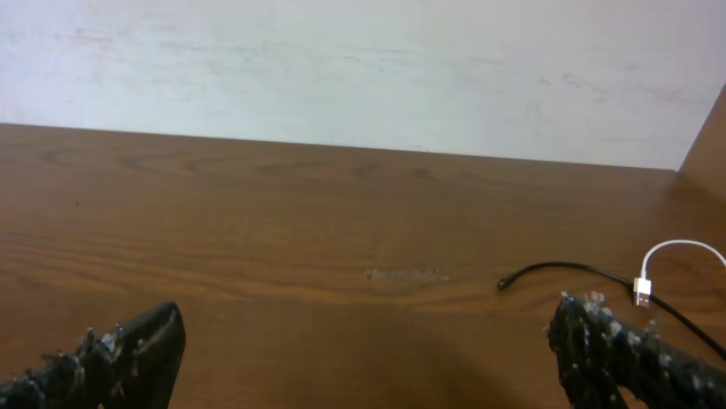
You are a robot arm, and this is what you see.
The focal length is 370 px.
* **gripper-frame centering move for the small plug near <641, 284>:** right 27 centimetres; down 15 centimetres
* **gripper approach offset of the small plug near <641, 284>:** 22 centimetres
